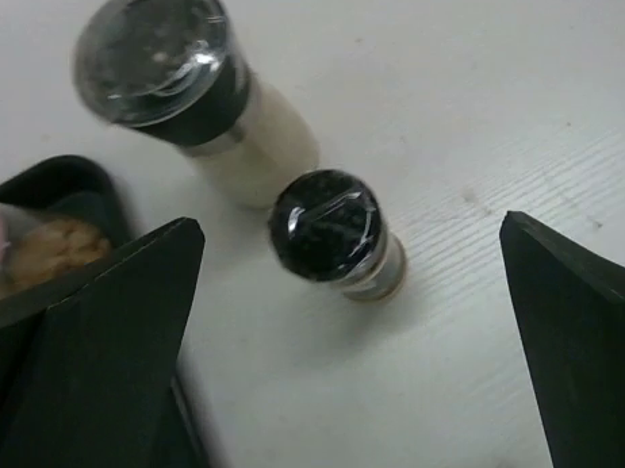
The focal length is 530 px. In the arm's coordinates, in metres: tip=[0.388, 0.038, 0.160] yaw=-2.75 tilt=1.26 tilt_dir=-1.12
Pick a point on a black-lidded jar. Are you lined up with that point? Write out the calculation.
Black-lidded jar: at (330, 236)
Where the gripper would land if lowered straight down: (377, 257)
Gap right in the picture: about -0.015 m
Gap up in the picture: about 0.007 m
Picture right, in the arm's axes = (cos(yaw), sin(yaw)) = (cos(-2.75), sin(-2.75)) = (-0.924, -0.382)
Picture up, in the arm's axes = (-sin(yaw), cos(yaw)) = (0.382, -0.924)
Move = gap right * picture right + gap up * picture up = -0.015 * (-0.924, -0.382) + 0.007 * (0.382, -0.924) = (0.017, -0.001) m
Target = tip + move = (0.388, 0.038) + (0.017, -0.001) = (0.405, 0.037) m
Length of the move = sqrt(0.017^2 + (-0.001)^2) = 0.017 m
Lined up (within 0.02 m)? 0.017 < 0.02, so yes
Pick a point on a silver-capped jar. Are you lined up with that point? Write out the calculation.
Silver-capped jar: at (163, 72)
Where the gripper would land if lowered straight down: (377, 257)
Gap right in the picture: about -0.069 m
Gap up in the picture: about 0.063 m
Picture right, in the arm's axes = (cos(yaw), sin(yaw)) = (cos(-2.75), sin(-2.75)) = (-0.924, -0.382)
Picture up, in the arm's axes = (-sin(yaw), cos(yaw)) = (0.382, -0.924)
Move = gap right * picture right + gap up * picture up = -0.069 * (-0.924, -0.382) + 0.063 * (0.382, -0.924) = (0.088, -0.032) m
Target = tip + move = (0.388, 0.038) + (0.088, -0.032) = (0.476, 0.006) m
Length of the move = sqrt(0.088^2 + (-0.032)^2) = 0.094 m
Lined up (within 0.02 m)? 0.094 >= 0.02, so no
